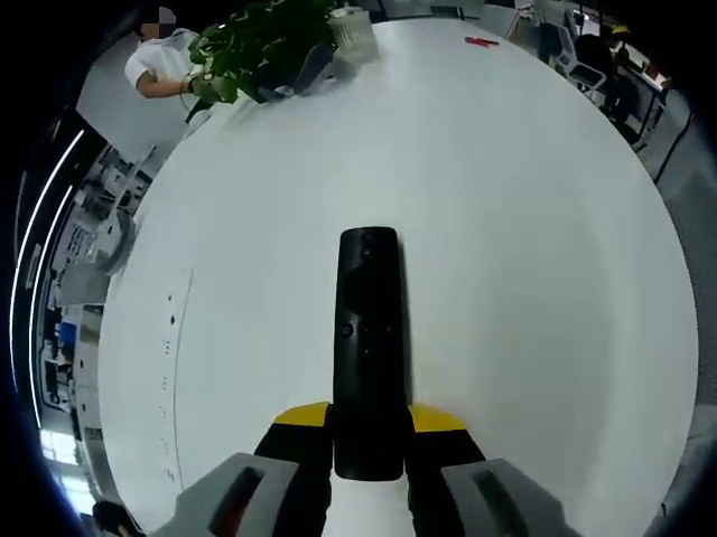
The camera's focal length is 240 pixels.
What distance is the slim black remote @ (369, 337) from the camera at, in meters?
0.12 meters.
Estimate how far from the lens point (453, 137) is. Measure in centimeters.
17 centimeters.
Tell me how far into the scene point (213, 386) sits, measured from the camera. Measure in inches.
6 inches.
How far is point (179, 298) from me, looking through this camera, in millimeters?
205 millimeters.
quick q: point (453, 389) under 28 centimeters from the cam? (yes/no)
Yes.
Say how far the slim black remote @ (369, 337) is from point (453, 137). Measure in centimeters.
18 centimeters.
